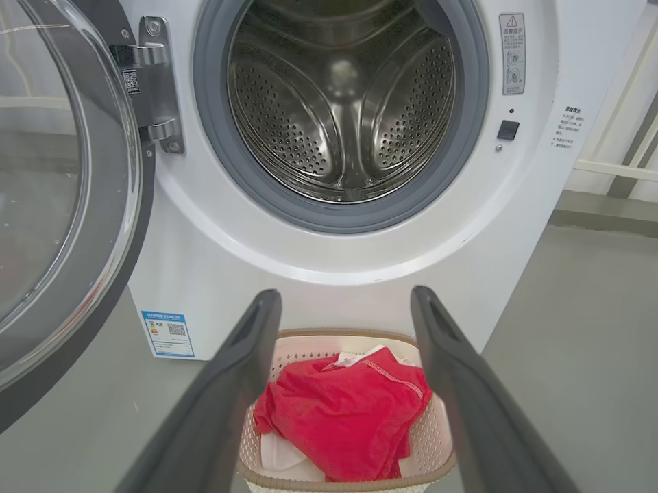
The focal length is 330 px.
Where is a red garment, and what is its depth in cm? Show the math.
Pixel: (345, 411)
Endpoints: (314, 462), (385, 348)
Size in the image = √((385 - 314)² + (462 - 348)²) = 134 px
Real size ≈ 16.5 cm
Depth = focal length · real size / size in the image = 330 · 16.5 / 134 = 40.6 cm
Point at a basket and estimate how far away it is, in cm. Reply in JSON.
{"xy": [303, 344], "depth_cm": 50.6}
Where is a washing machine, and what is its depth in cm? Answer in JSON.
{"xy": [205, 151], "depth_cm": 38.3}
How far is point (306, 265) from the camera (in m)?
0.476
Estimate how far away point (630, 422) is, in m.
0.563
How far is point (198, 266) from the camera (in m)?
0.450
